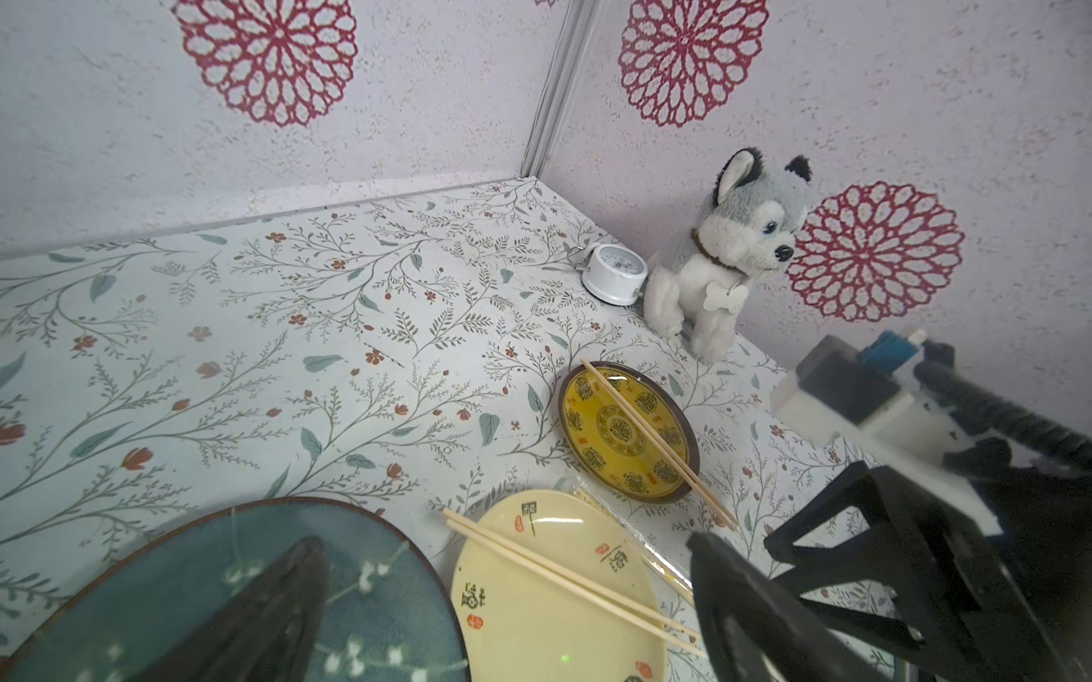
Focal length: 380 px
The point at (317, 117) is 3.6in above the table.
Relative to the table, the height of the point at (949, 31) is 14.2in.
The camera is 11.6in above the table.
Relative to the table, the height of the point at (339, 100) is 4.3in.
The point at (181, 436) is 0.0in above the table.
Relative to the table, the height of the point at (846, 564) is 4.6in.
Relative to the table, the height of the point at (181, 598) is 0.7in.
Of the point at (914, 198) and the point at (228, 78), the point at (914, 198) is higher.
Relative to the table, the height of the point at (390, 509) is 0.0in.
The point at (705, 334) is 1.1in above the table.
